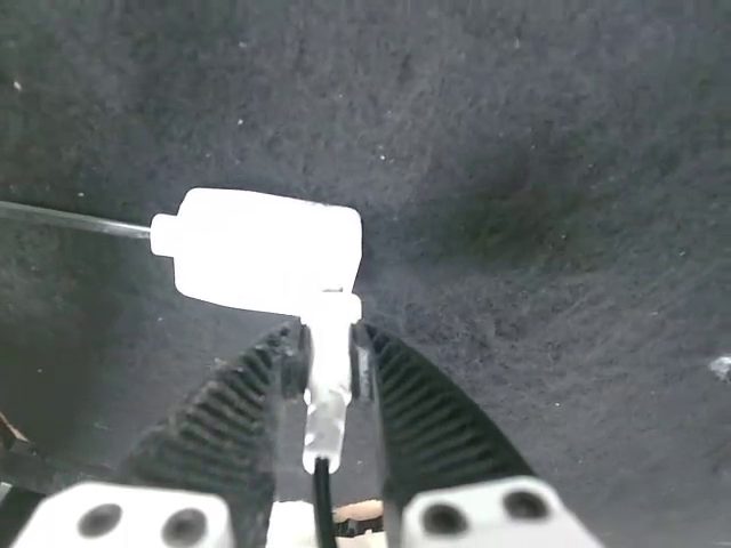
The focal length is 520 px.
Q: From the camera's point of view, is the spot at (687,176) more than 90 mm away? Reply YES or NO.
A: YES
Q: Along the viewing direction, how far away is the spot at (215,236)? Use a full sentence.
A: The z-distance from the camera to the spot at (215,236) is 138 mm.
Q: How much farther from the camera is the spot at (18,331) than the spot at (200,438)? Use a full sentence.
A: The distance from the camera to the spot at (18,331) minus the distance to the spot at (200,438) comes out to 98 mm.
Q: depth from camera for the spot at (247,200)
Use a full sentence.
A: From the viewpoint of this photo, the spot at (247,200) is 139 mm away.
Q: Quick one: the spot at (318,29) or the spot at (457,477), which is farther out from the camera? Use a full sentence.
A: In terms of distance to the camera, between the spot at (457,477) and the spot at (318,29) the larger belongs to the spot at (318,29).
